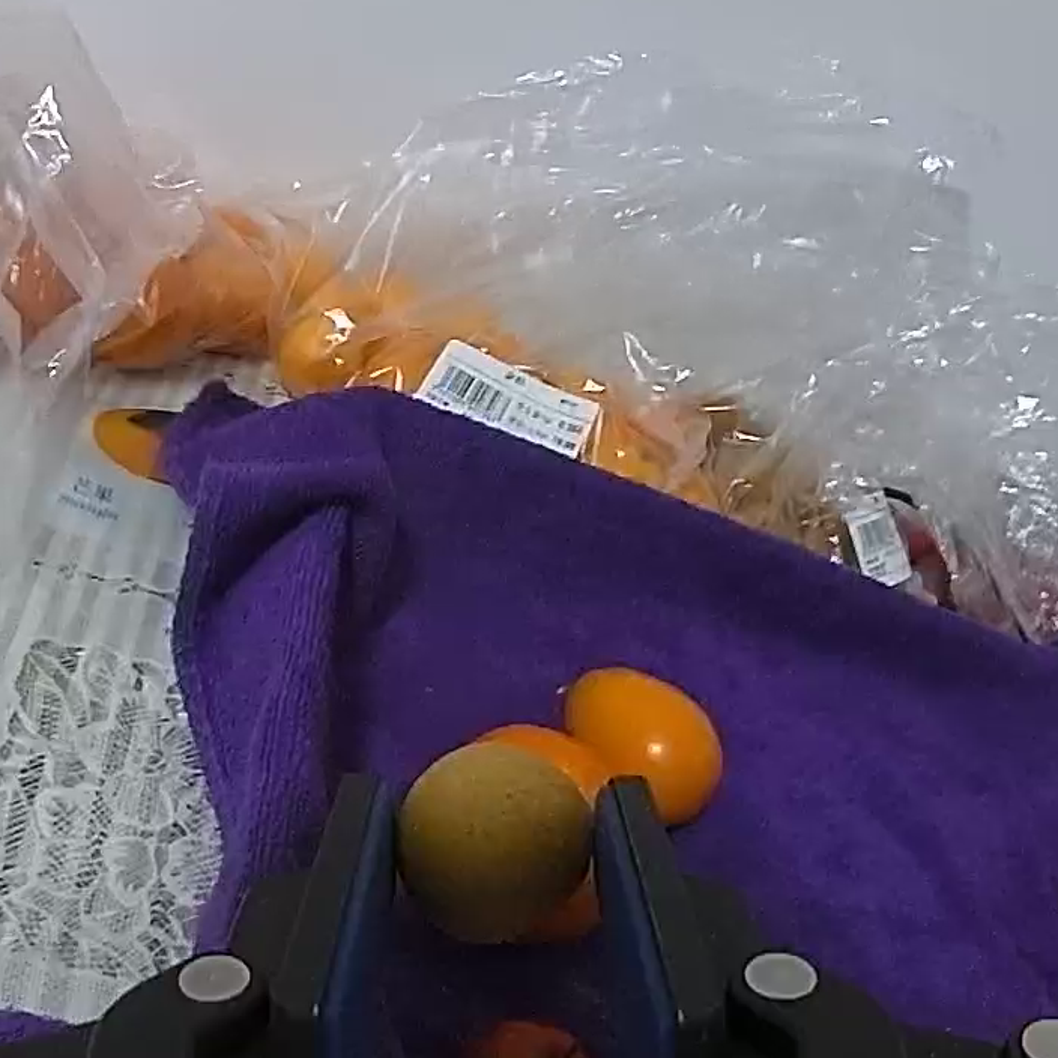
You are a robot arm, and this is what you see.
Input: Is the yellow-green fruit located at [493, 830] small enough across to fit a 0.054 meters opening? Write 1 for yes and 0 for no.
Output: 1
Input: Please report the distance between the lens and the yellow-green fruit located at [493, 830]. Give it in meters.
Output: 0.115
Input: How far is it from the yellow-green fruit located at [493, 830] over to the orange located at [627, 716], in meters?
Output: 0.095
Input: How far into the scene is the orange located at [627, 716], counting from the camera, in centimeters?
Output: 20.5
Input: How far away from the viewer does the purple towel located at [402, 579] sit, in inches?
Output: 9.5
